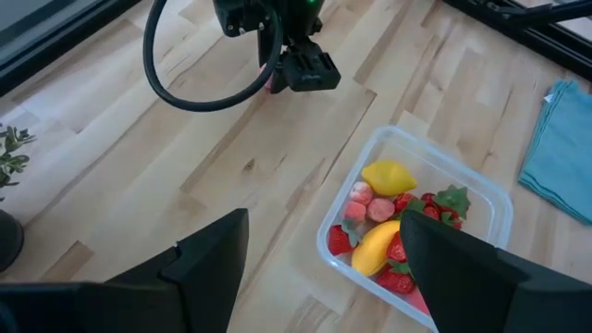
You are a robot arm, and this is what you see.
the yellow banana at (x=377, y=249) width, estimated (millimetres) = 28
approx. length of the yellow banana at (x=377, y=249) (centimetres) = 6.6
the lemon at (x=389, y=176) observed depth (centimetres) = 34.1
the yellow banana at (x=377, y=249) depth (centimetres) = 30.4
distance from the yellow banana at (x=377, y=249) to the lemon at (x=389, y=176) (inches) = 3.4
